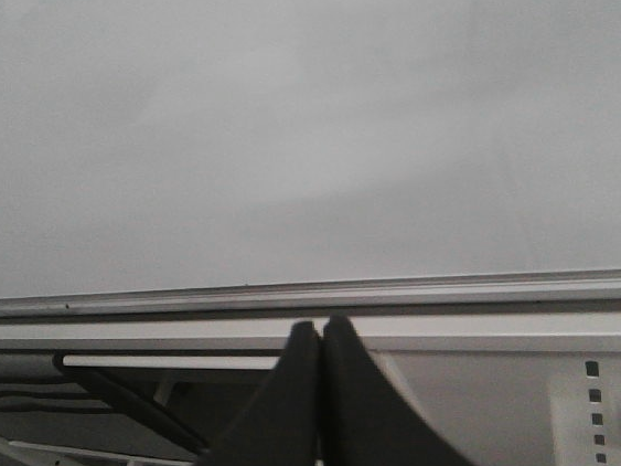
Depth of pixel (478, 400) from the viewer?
16.0 inches
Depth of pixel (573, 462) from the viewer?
18.5 inches
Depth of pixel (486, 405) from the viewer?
16.1 inches
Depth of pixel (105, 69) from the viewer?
8.3 inches
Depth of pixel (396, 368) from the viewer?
15.2 inches
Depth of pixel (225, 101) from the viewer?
8.3 inches
